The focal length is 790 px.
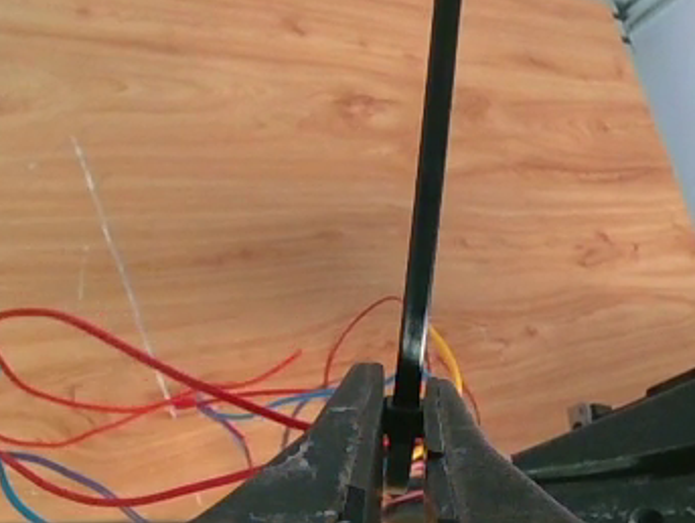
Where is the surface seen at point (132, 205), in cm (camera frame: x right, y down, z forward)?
(-12.2, -3.1, 46.2)

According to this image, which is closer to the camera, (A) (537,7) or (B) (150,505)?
(B) (150,505)

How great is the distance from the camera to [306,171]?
53.4 centimetres

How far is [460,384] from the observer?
20.93 inches

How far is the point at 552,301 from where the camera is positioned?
60.8 cm

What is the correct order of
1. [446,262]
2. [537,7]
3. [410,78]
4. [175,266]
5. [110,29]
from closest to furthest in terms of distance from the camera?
1. [175,266]
2. [110,29]
3. [446,262]
4. [410,78]
5. [537,7]

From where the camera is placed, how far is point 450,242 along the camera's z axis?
57.6 centimetres

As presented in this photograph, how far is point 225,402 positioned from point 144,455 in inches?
2.06

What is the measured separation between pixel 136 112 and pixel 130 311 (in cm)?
12.7

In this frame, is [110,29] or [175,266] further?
[110,29]

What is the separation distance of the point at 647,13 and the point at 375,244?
519 millimetres

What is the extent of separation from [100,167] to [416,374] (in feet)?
1.20

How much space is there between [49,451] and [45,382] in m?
0.03

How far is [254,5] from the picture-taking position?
56.7 cm

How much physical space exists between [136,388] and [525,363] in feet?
0.92

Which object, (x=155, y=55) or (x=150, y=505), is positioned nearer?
(x=150, y=505)

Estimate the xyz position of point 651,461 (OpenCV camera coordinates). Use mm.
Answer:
(93, 61, 233)

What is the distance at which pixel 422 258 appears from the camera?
13.4 centimetres

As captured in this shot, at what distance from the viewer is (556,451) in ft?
0.81

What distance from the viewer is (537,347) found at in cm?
58.1

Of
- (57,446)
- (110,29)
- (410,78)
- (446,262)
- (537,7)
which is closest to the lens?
(57,446)

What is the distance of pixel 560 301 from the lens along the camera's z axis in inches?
24.09

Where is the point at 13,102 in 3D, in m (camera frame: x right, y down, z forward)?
(-0.183, -0.087, 0.450)
